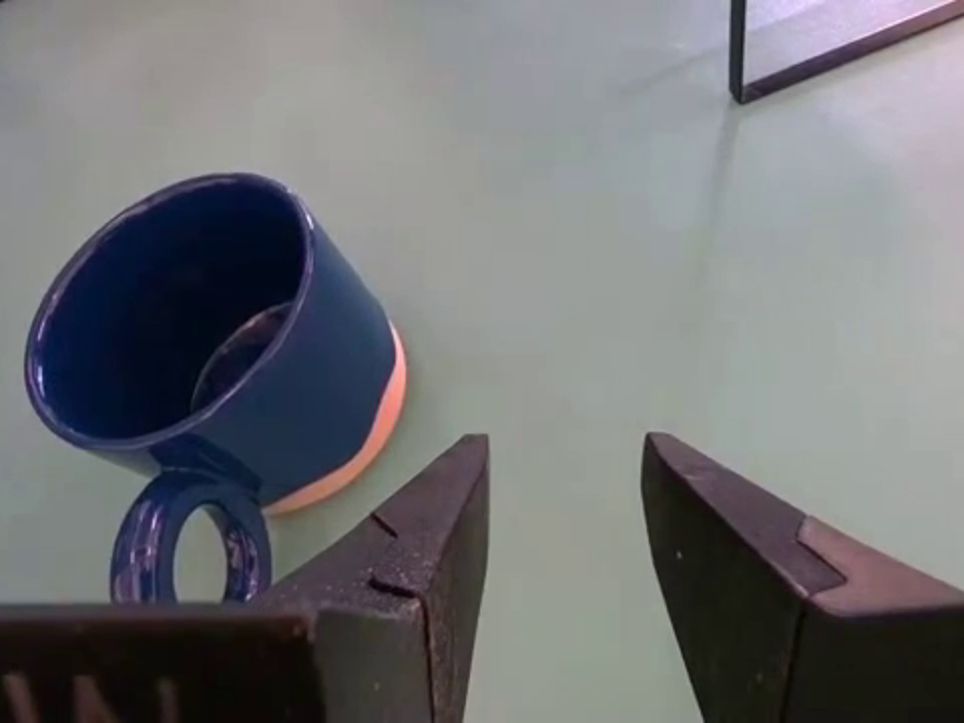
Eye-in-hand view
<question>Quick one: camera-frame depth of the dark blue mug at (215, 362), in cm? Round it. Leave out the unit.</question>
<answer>28</answer>
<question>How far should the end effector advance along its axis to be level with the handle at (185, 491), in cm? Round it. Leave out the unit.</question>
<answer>7</answer>
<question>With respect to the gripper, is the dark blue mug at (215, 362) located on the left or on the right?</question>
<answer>left</answer>
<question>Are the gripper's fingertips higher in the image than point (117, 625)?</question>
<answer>yes</answer>
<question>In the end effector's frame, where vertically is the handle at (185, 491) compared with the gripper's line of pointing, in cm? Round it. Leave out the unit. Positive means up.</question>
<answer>-5</answer>
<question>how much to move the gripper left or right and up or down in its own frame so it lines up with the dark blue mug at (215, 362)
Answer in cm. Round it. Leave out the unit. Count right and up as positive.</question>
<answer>-15, -4</answer>
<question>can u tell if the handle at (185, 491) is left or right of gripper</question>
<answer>left</answer>
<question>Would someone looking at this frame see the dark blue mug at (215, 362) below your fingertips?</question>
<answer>no</answer>
